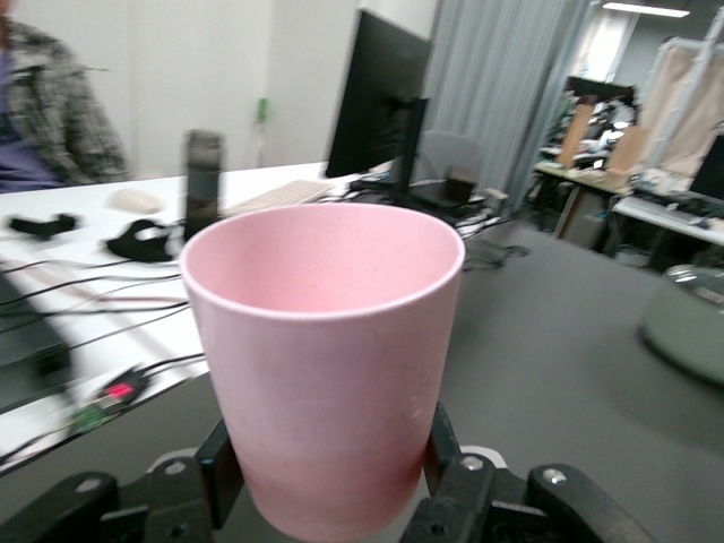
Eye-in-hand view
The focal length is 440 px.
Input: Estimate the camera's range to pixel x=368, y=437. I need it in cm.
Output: 9.7 centimetres
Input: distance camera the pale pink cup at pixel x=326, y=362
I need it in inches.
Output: 3.2 inches
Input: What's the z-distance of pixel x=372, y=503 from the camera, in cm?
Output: 11.3 centimetres
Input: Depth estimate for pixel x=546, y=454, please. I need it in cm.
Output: 52.7 centimetres
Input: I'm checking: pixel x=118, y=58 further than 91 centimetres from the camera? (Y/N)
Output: Y
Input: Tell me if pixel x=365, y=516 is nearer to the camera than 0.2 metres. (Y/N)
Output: Y
